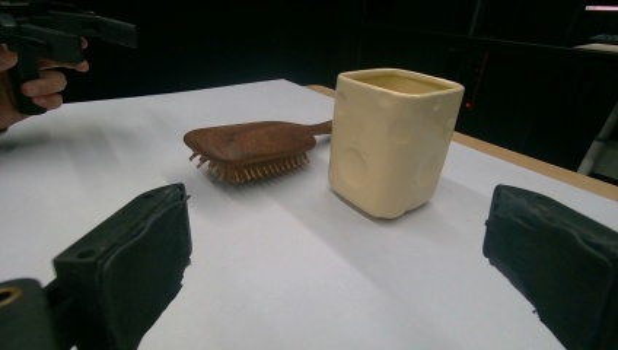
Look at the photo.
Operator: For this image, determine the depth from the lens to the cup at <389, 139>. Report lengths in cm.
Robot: 22.9 centimeters
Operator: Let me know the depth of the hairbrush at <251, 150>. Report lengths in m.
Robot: 0.281 meters
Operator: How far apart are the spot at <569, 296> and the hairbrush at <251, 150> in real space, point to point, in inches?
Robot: 9.6 inches
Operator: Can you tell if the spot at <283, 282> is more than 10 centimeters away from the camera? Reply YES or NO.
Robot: YES
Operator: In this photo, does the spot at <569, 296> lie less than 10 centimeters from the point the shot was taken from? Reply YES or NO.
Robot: YES
